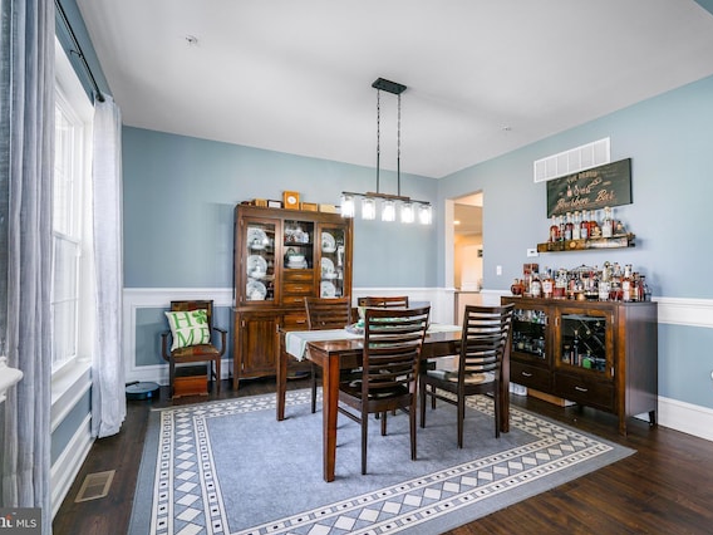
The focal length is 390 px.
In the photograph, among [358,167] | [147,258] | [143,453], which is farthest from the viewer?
[358,167]

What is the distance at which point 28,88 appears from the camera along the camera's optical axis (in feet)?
4.42

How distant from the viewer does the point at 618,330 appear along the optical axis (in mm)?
3043

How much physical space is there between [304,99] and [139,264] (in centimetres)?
250

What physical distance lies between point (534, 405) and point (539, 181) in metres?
2.39

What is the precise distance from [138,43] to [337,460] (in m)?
3.11

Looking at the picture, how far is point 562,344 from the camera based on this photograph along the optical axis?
345cm

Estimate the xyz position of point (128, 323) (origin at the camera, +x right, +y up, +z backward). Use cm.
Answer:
(-242, -59, -410)

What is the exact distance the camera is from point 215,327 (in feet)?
14.6

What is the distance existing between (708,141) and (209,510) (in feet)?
14.0

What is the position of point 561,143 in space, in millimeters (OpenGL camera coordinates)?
(2181, 1314, -4099)

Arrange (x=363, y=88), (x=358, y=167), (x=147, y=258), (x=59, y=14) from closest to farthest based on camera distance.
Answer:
1. (x=59, y=14)
2. (x=363, y=88)
3. (x=147, y=258)
4. (x=358, y=167)

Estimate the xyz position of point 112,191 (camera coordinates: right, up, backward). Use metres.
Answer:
(-1.78, 0.56, -2.82)

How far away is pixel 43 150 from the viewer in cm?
150

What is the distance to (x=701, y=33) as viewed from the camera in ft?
8.10

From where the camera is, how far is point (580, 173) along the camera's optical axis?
12.8 feet

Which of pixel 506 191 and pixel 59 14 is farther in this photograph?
pixel 506 191

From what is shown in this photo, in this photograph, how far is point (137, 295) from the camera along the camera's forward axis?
4.15 meters

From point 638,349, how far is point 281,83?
11.8 feet

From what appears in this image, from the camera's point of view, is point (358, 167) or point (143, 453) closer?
point (143, 453)

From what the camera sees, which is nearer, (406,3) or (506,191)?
(406,3)

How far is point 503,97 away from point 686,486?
9.96ft

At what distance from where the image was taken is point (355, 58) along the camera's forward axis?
2770mm
